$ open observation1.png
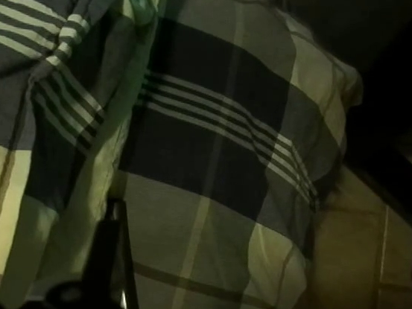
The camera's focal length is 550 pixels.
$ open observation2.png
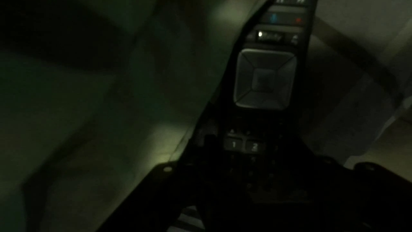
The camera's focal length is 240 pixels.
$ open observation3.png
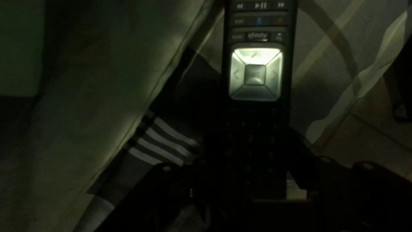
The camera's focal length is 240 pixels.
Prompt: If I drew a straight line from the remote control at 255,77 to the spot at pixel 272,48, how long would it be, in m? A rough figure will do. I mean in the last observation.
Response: 0.02 m

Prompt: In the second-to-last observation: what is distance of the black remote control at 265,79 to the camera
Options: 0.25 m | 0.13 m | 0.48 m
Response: 0.13 m

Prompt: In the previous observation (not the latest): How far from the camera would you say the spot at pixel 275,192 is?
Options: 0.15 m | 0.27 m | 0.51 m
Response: 0.15 m

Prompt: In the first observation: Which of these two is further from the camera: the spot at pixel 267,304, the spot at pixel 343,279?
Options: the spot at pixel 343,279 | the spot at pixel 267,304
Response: the spot at pixel 343,279

